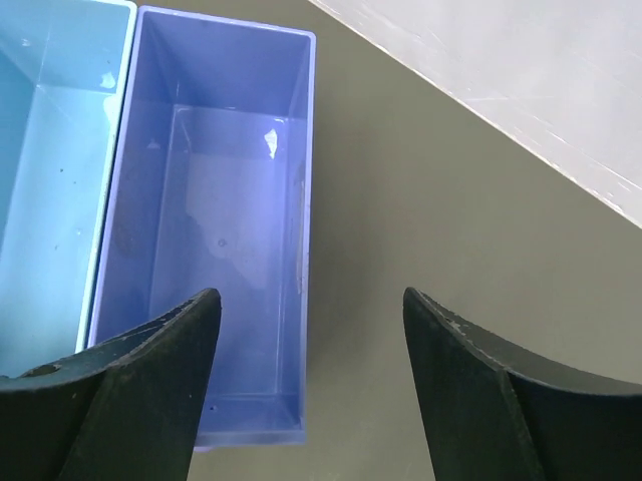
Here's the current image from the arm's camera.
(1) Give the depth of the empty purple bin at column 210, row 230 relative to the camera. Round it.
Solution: 22cm
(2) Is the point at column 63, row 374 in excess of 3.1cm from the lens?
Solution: yes
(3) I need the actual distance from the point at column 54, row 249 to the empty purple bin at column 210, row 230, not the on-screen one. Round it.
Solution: 8cm
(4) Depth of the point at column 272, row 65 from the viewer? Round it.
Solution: 20cm
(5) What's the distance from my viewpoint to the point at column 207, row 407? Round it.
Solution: 18cm
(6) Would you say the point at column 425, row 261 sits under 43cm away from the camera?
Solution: yes
